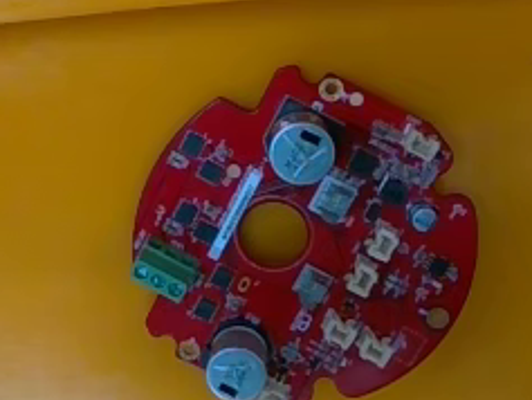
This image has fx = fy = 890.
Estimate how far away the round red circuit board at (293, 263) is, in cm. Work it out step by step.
True size ~ 8.9 cm
Edge pixels: (222, 398), (381, 99)
Size in pixels = sqrt((381 - 222)**2 + (398 - 99)**2) = 339 px
Depth = focal length * true size / size in pixels = 890 * 8.9 / 339 = 23.4 cm
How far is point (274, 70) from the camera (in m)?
0.234
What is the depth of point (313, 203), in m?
0.235
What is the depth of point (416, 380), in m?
0.262
